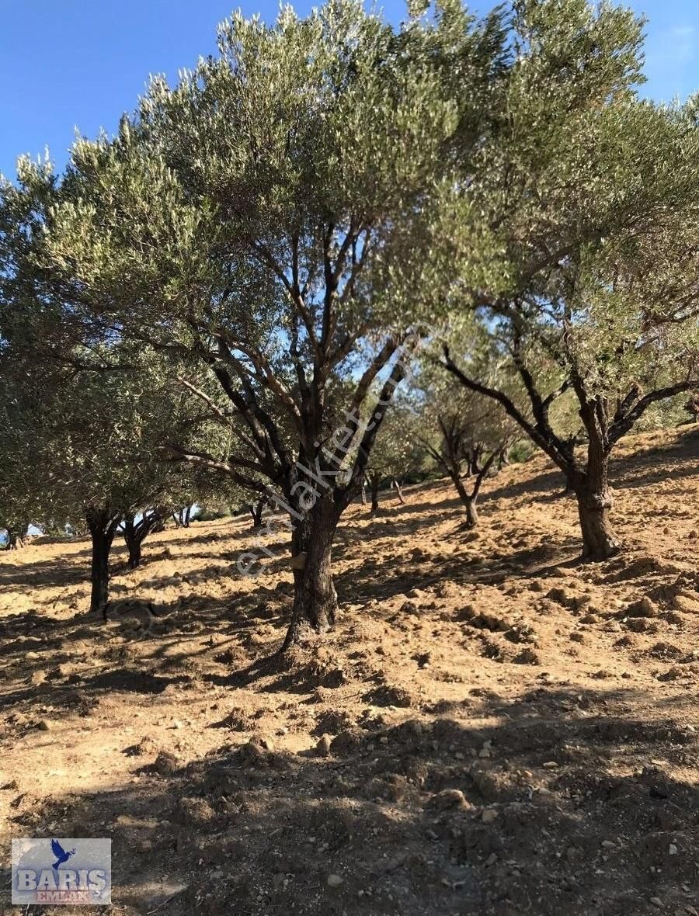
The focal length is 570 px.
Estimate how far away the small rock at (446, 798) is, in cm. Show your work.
Opposite edges: (429, 803), (466, 798)
Physical size ≈ 25.6 cm
Size in pixels = √((466 − 429)² + (803 − 798)²) = 37 px
Depth = focal length × physical size ÷ size in pixels = 570 × 25.6 ÷ 37 = 394.4 cm
